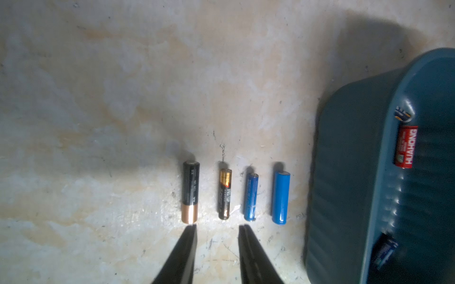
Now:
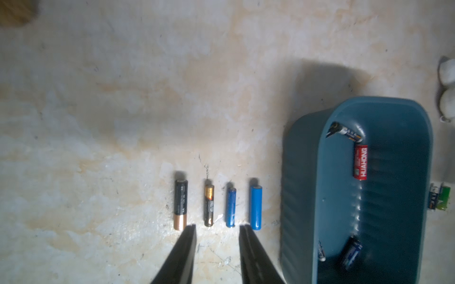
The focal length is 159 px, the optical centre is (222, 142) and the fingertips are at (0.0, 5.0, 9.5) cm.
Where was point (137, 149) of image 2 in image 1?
[135, 121]
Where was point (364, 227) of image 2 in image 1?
[402, 223]
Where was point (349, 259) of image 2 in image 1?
[382, 258]
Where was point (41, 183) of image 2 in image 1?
[10, 160]
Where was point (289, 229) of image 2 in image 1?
[320, 224]
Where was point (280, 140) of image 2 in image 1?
[313, 117]
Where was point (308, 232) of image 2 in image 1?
[356, 232]
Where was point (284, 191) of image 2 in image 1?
[315, 179]
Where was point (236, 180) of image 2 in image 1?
[257, 164]
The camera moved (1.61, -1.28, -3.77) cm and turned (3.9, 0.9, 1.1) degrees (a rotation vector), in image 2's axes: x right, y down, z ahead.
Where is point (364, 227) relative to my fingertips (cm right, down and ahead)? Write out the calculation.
Same point in image 1: (402, 223)
Lens distortion: small
Without the rotation = (402, 223) rotated by (-3.9, -0.9, -1.1) degrees = (405, 232)
Disparity in x = 405 - 364 = 41 px
Pixels from centre = 405 - 222 = 183 px
Depth = (focal length × move right - pixels from centre × move ahead) / disparity = (159 × 1.61 - 183 × (-3.77)) / 41 = (255.99 - (-689.91)) / 41 = 945.9 / 41 = 23.1 cm
Right of the camera ≈ 20.7 cm
Down from the camera ≈ 11.6 cm
Offset = (right, down, depth) - fingertips = (20.7, 11.6, 23.1) - (0.0, 5.0, 9.5) = (20.7, 6.6, 13.6) cm
Is that point where the fingertips would close? no
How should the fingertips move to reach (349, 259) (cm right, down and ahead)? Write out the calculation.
Same point in image 1: (382, 258)
Lens distortion: small
Without the rotation = (382, 258) rotated by (-3.9, -0.9, -1.1) degrees = (388, 270)
Disparity in x = 388 - 349 = 39 px
Pixels from centre = 388 - 222 = 166 px
Depth = (focal length × move right - pixels from centre × move ahead) / disparity = (159 × 1.61 - 166 × (-3.77)) / 39 = (255.99 - (-625.82)) / 39 = 881.81 / 39 = 22.6 cm
Right of the camera ≈ 18.2 cm
Down from the camera ≈ 15.6 cm
Offset = (right, down, depth) - fingertips = (18.2, 15.6, 22.6) - (0.0, 5.0, 9.5) = (18.2, 10.6, 13.1) cm
Is that point where the fingertips would close? no
